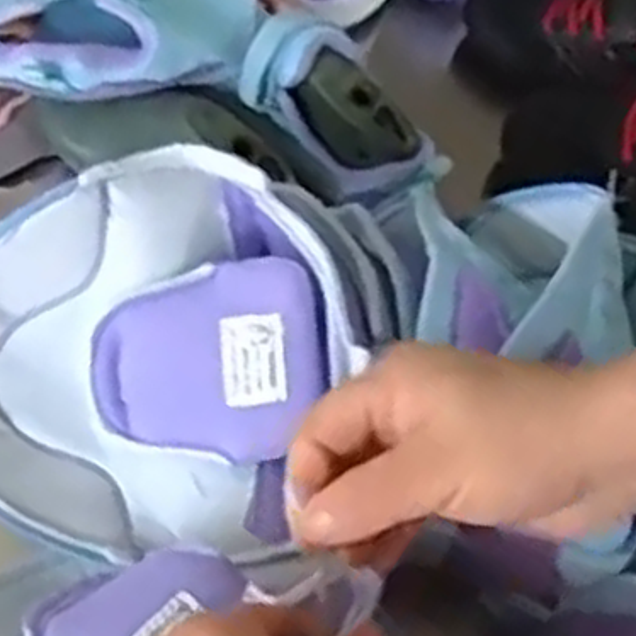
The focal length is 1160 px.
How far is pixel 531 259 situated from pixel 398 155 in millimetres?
90

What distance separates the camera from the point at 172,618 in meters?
0.391

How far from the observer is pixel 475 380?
36.3 cm

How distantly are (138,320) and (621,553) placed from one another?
204mm

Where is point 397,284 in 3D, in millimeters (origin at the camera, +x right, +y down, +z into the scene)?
(32, -13, 470)

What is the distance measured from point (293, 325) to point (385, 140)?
0.490ft

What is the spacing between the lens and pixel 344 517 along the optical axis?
1.189ft

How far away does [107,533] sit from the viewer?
1.451 ft

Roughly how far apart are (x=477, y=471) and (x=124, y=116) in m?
0.316

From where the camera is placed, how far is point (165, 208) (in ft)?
1.535

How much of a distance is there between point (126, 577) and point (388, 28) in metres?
0.403

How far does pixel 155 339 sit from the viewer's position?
1.495 feet

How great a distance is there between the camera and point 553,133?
2.020 feet

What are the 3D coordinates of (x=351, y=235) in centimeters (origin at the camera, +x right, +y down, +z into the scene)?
(1.4, -3.4, 48.5)

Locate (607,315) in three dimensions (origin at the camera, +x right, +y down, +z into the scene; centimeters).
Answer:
(10.7, -0.1, 43.1)

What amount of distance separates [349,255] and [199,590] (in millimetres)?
149

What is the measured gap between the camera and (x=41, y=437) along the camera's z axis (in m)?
0.459

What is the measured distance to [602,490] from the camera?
349 millimetres
